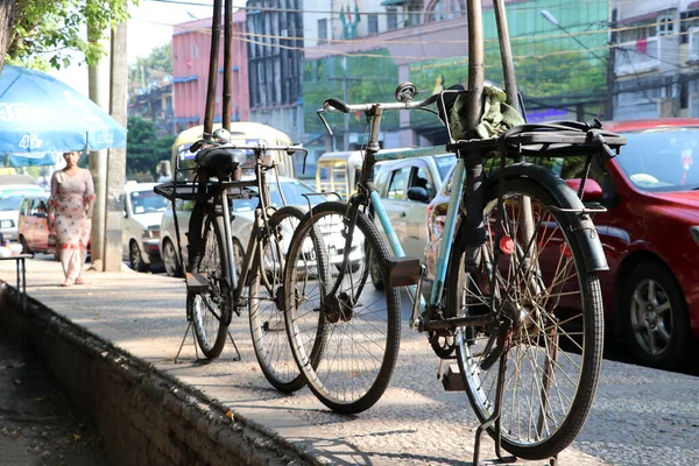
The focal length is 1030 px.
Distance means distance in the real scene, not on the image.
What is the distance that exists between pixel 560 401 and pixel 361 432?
94cm

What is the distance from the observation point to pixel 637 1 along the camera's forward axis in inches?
1976

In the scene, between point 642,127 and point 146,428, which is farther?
point 642,127

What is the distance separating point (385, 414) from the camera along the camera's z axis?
179 inches

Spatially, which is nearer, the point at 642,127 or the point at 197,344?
the point at 197,344

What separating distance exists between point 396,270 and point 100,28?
12023mm

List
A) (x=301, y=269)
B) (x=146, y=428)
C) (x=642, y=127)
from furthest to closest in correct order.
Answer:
(x=642, y=127), (x=146, y=428), (x=301, y=269)

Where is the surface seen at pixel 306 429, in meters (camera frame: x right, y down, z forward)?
(-0.18, 0.81, 4.27)

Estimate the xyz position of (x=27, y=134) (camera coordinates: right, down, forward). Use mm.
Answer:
(-3664, -1120, 11711)

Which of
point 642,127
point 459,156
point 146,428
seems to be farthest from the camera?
point 642,127

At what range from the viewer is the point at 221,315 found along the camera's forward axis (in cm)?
600

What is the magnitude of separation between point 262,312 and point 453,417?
1.48m

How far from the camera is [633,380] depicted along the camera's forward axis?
543cm

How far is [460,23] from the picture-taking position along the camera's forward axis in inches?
2250

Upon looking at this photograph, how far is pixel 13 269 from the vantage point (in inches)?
677

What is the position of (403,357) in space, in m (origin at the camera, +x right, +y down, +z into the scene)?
(0.33, 0.76, 6.33)

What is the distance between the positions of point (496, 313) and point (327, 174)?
33894 millimetres

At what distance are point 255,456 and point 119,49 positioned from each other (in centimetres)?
1287

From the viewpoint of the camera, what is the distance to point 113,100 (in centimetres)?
1603

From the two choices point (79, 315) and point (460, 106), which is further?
point (79, 315)

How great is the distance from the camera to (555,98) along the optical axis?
53.3 metres

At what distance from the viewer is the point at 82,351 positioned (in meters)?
7.84

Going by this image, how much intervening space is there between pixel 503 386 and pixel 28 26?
1241cm
